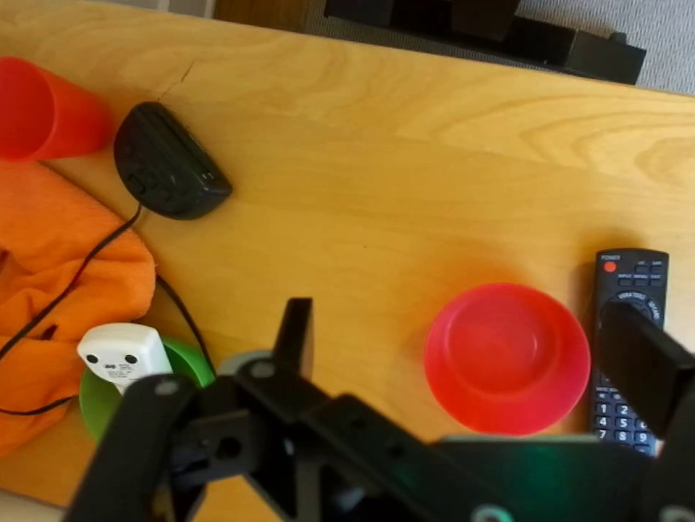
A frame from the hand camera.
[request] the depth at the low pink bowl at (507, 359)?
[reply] 44.3 cm.
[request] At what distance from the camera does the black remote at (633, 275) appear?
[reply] 40.1 cm.
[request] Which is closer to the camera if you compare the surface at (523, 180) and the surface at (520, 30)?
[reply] The surface at (523, 180).
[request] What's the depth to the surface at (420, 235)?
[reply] 44.3 cm.
